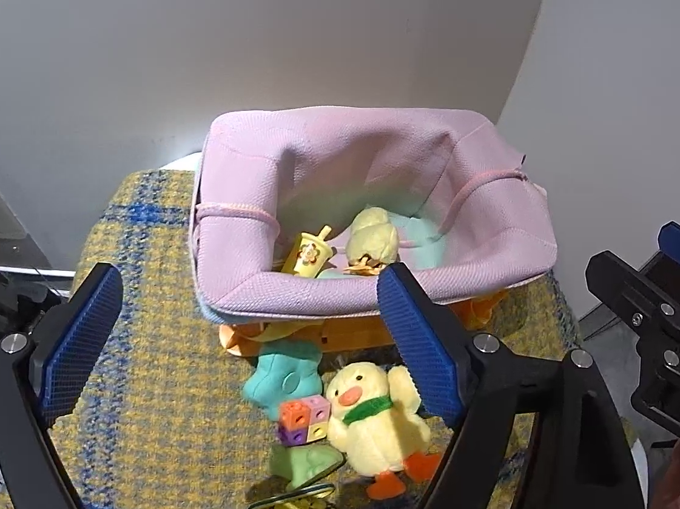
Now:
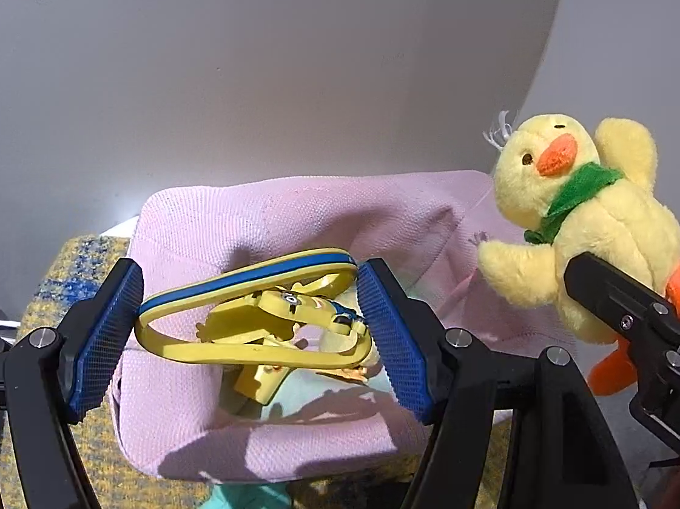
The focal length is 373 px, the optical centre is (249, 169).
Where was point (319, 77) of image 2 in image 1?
[346, 36]
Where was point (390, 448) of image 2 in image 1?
hidden
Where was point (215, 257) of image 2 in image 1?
[271, 154]
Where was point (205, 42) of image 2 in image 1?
[257, 6]
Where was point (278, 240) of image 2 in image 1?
[316, 148]
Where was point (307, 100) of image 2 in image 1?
[337, 56]
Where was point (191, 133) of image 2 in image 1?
[242, 80]
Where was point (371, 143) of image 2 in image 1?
[389, 95]
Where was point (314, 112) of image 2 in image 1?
[342, 65]
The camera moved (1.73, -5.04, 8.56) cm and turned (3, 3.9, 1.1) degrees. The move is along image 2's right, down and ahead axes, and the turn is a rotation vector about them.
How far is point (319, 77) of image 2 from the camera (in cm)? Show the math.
In image 1: (346, 36)
Lens distortion: too large to triangulate
Depth by eye: about 35.0 cm
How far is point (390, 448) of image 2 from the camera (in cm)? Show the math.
In image 1: hidden, so can't triangulate
Depth by eye: about 14.0 cm
